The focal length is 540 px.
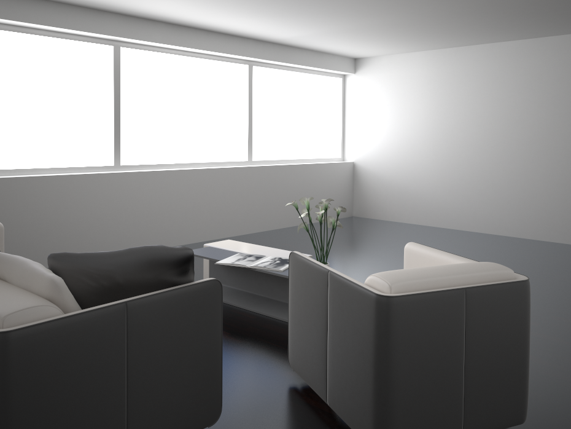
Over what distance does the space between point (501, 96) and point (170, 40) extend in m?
4.21

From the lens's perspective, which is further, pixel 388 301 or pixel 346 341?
pixel 346 341

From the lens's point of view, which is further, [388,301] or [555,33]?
[555,33]

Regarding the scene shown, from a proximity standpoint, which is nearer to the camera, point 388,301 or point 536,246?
point 388,301

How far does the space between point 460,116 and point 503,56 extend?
95 centimetres

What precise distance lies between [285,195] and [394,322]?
5.47 m

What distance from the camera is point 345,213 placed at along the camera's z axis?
28.0 ft

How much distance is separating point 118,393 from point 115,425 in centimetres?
11

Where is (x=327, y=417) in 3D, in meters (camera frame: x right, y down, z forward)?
(0.19, 0.90, 2.52)

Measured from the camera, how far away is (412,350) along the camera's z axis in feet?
6.90

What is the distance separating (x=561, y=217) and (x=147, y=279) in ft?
19.2

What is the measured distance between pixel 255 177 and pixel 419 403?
5109 mm

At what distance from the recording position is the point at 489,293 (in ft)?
7.28

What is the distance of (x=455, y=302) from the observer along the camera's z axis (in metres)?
2.16

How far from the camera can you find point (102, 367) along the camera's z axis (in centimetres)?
192

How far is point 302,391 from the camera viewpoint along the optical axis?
2766 mm

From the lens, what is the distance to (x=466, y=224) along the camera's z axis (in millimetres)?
7384

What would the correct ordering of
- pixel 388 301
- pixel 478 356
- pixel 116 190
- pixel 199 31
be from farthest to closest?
pixel 199 31 → pixel 116 190 → pixel 478 356 → pixel 388 301

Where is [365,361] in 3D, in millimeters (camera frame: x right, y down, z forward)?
(309, 563, 2175)

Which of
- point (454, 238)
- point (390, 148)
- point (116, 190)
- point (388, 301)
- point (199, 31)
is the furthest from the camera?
point (390, 148)

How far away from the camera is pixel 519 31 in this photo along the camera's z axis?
6.05 m

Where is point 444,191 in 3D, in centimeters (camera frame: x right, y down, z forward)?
(222, -33, 756)

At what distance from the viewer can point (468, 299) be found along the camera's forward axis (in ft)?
7.16
